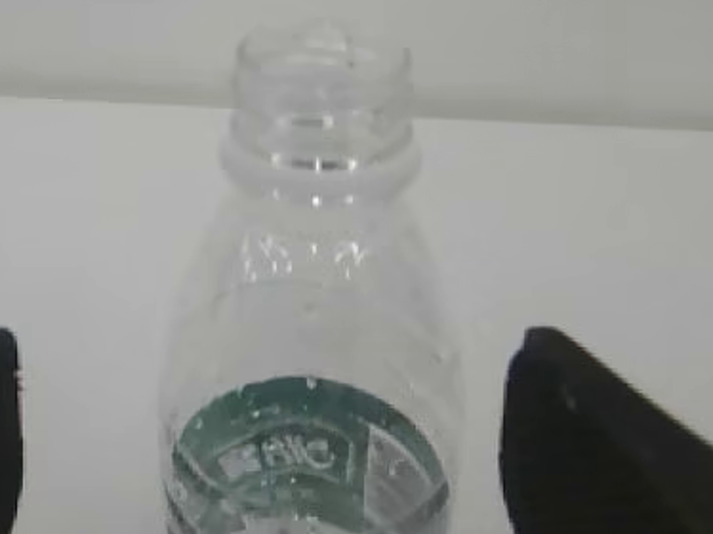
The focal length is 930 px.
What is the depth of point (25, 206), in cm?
42.1
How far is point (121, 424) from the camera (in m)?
0.311
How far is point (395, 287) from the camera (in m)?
0.373
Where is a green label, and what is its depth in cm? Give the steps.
Pixel: (305, 491)
Endpoints: (170, 517), (445, 517)
Size in pixels = 445 - 170 = 275 px
Physical size ≈ 5.2 cm
Distance = focal length * physical size / size in pixels = 930 * 5.2 / 275 = 17.6 cm
